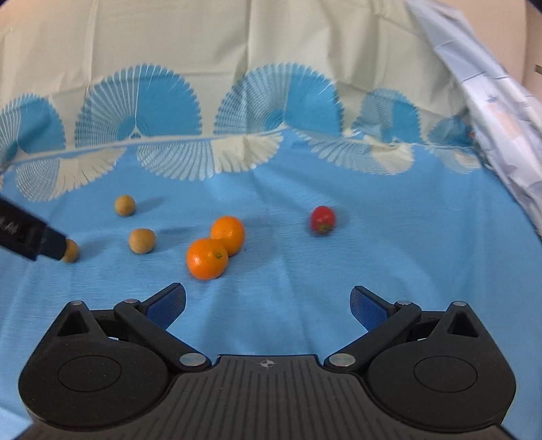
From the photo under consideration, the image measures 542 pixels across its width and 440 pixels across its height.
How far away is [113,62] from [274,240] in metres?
0.454

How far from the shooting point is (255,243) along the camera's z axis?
0.255 metres

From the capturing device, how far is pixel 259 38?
395 mm

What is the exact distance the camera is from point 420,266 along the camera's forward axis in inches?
9.34

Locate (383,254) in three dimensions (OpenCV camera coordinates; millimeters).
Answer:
(122, 29, 250)

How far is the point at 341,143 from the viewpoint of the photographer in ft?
1.493

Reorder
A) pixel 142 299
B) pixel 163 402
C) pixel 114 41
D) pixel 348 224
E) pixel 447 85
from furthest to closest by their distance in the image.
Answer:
pixel 447 85 → pixel 114 41 → pixel 348 224 → pixel 142 299 → pixel 163 402

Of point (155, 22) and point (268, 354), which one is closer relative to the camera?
point (268, 354)

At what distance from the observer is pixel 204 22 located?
0.356 meters

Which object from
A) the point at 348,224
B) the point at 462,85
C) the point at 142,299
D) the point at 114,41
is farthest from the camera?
the point at 462,85

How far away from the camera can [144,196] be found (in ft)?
1.018

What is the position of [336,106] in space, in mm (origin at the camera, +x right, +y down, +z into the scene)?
(138, -245, 462)

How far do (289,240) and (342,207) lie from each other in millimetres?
93

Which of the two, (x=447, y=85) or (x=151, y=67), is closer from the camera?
(x=151, y=67)

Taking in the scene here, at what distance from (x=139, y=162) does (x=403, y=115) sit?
2.013 feet

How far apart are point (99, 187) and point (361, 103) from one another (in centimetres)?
53.4

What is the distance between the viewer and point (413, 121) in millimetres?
555

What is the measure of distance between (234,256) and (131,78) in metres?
0.405

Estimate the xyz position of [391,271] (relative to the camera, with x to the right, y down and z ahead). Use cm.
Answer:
(12.4, 4.4, 23.1)

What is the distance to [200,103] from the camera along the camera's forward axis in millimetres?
430

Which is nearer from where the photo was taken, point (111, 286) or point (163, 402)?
point (163, 402)

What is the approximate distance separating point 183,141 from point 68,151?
0.843ft

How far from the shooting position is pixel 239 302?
0.656 ft
